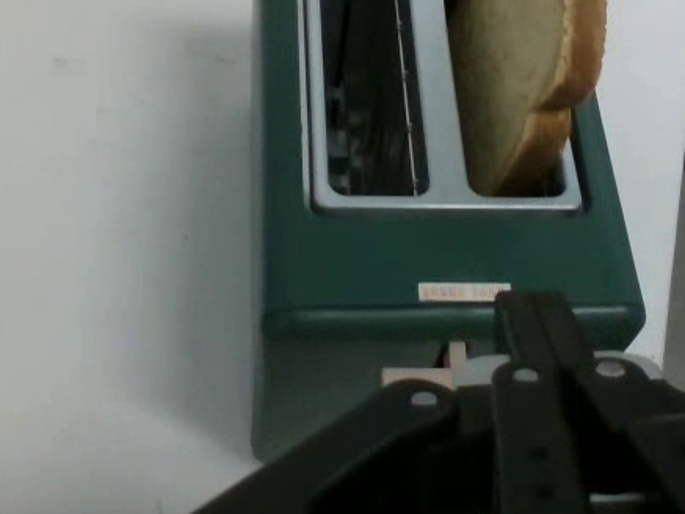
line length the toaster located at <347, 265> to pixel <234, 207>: 20.2 centimeters
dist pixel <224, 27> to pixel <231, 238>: 14.2 centimeters
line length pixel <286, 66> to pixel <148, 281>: 16.6 centimeters
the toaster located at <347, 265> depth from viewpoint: 30.4 centimeters
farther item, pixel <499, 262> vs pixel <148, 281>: pixel <148, 281>
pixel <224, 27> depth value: 55.4 centimeters
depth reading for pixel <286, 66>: 34.7 centimeters
